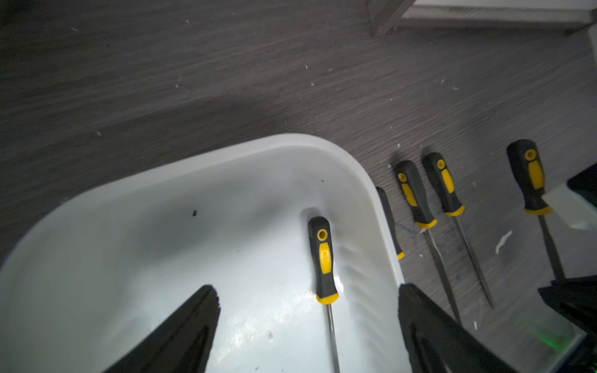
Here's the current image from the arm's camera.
Determine whether pixel (101, 144) is positioned farther from the camera than pixel (275, 56). (Y/N)
N
Determine whether pixel (137, 323) is positioned farther from the camera than pixel (402, 252). (Y/N)
N
Determine whether pixel (431, 297) is positioned farther from the camera than pixel (261, 213). (Y/N)
Y
From pixel (275, 56), how far is pixel (431, 297) (inches)?
About 9.9 inches
In this picture, how far from the camera is pixel (179, 221) (inches)?
About 5.3 inches
